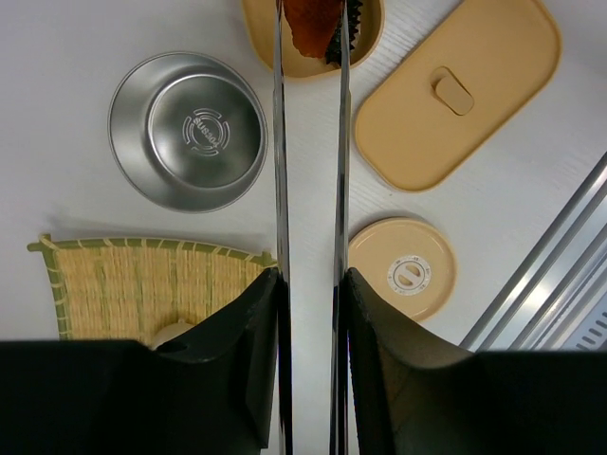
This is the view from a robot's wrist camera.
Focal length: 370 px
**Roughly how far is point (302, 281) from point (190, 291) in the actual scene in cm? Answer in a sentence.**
A string stretched from point (302, 281) to point (190, 291) would measure 11.1 cm.

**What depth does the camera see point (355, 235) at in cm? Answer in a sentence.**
Measured from the camera, point (355, 235) is 35.9 cm away.

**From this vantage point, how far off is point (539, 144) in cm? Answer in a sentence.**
Seen from the camera, point (539, 144) lies at a depth of 34.1 cm.

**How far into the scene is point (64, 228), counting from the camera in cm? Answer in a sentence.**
The picture puts point (64, 228) at a depth of 34.7 cm.

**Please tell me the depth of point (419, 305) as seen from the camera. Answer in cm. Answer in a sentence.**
Point (419, 305) appears at a camera distance of 37.3 cm.

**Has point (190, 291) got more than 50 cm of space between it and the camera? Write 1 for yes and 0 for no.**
0

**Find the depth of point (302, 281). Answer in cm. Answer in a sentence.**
From where the picture was taken, point (302, 281) is about 37.1 cm away.

